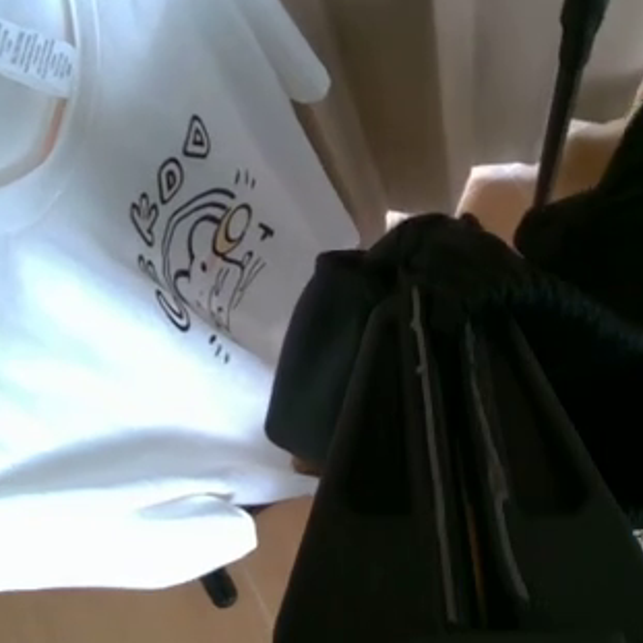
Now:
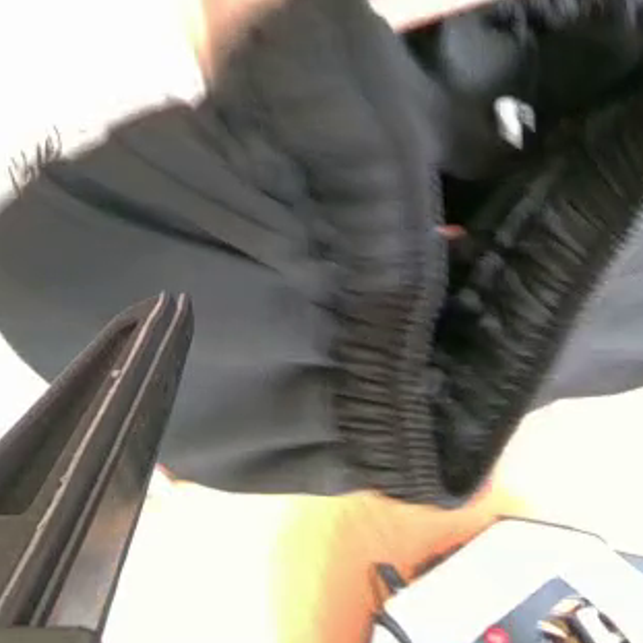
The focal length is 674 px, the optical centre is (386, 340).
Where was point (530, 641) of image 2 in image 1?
out of view
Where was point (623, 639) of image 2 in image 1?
out of view
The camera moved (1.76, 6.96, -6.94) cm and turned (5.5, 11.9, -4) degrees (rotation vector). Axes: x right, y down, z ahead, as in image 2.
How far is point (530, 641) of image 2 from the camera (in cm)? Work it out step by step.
In image 1: out of view, so can't triangulate
Estimated depth ~ 101.4 cm
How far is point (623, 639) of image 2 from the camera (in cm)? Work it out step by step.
In image 1: out of view, so can't triangulate
Estimated depth ~ 102.2 cm
